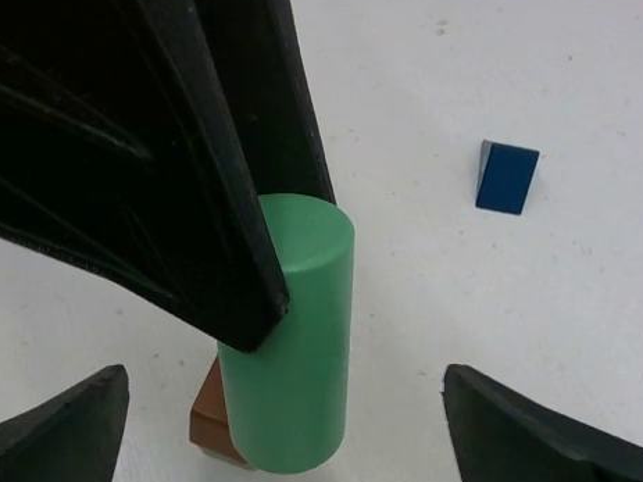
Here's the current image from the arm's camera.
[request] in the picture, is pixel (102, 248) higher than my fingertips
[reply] Yes.
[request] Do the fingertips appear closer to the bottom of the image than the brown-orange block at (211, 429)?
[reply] No.
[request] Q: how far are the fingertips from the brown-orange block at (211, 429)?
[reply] The fingertips are 0.114 meters from the brown-orange block at (211, 429).
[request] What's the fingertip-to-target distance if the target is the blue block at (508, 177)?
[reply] 0.255 meters from the fingertips.
